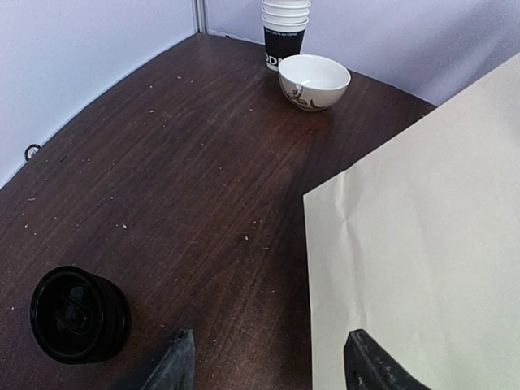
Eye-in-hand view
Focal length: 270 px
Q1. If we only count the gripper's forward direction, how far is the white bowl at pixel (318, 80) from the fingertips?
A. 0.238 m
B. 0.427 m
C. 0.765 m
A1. B

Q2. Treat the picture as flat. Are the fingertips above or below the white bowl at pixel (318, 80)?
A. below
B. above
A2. A

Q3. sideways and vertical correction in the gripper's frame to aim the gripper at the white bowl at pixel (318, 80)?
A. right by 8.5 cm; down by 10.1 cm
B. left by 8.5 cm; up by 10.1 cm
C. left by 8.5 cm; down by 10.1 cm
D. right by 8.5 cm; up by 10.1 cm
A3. D

